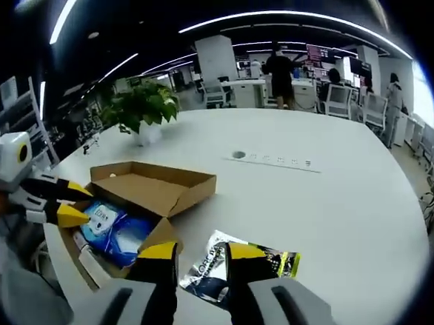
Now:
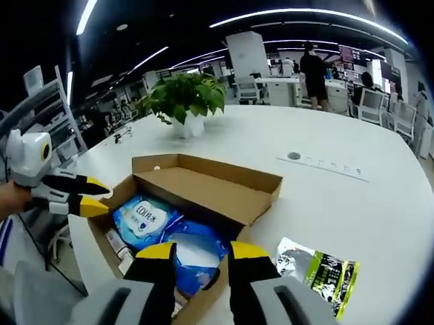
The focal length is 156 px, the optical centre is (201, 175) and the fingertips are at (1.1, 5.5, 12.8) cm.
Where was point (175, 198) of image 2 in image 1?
[121, 200]
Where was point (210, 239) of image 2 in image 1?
[145, 231]
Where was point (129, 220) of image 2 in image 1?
[89, 222]
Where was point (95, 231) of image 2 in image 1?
[65, 234]
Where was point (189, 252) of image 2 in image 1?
[129, 242]
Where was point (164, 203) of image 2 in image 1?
[115, 205]
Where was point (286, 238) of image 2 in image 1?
[218, 231]
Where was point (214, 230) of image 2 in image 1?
[148, 224]
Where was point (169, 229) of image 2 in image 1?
[116, 226]
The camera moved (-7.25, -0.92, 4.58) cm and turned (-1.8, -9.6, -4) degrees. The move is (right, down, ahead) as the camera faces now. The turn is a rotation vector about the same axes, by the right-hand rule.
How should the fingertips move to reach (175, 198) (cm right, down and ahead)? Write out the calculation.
In image 1: (121, 200)
Lens distortion: too large to triangulate
Estimated depth ≈ 25.7 cm
Right of the camera = (x − centre x) × depth ÷ focal length = (175 − 201) × 25.7 ÷ 156 = -4.3 cm
Down from the camera = (y − centre y) × depth ÷ focal length = (198 − 175) × 25.7 ÷ 156 = 3.8 cm
Offset = (right, down, depth) − fingertips = (-4.3, 3.8, 25.7) − (1.1, 5.5, 12.8) = (-5.4, -1.7, 12.9) cm
Would closing now pinch that exact spot? no
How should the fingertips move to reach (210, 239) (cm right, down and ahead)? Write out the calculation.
In image 1: (145, 231)
Lens distortion: too large to triangulate
Estimated depth ≈ 20.0 cm
Right of the camera ≈ 1.3 cm
Down from the camera ≈ 8.8 cm
Offset = (right, down, depth) − fingertips = (1.3, 8.8, 20.0) − (1.1, 5.5, 12.8) = (0.2, 3.3, 7.2) cm
Would closing now pinch that exact spot? no
